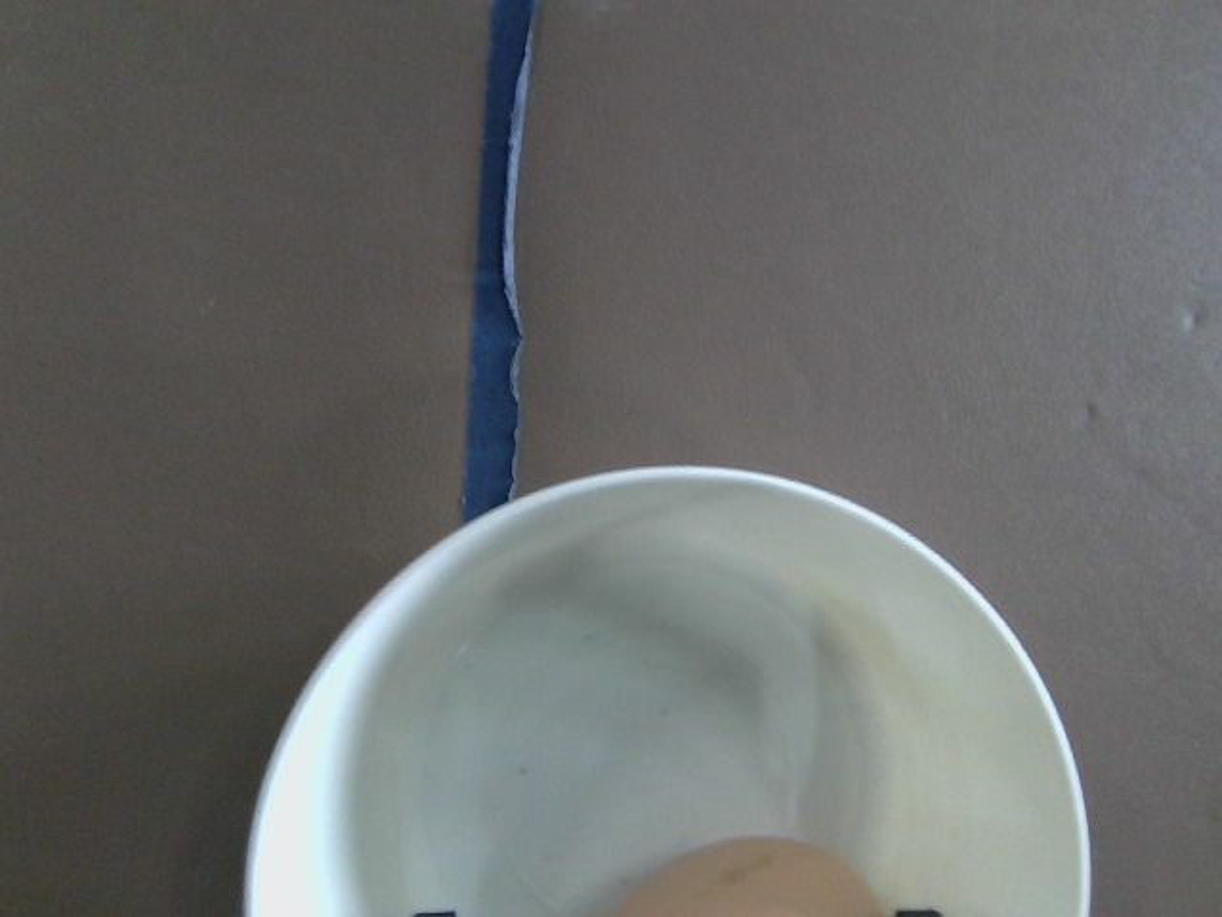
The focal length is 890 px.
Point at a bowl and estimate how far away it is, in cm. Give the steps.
Position in the image: (642, 667)
Opposite edges: (667, 469), (667, 858)
Size in the image = 858 - 469 = 389 px
Actual size ≈ 7.5 cm
Distance from the camera = focal length * actual size / size in the image = 890 * 7.5 / 389 = 17.2 cm
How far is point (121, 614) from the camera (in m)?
0.168
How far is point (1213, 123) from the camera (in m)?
0.185
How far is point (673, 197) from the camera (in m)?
0.177
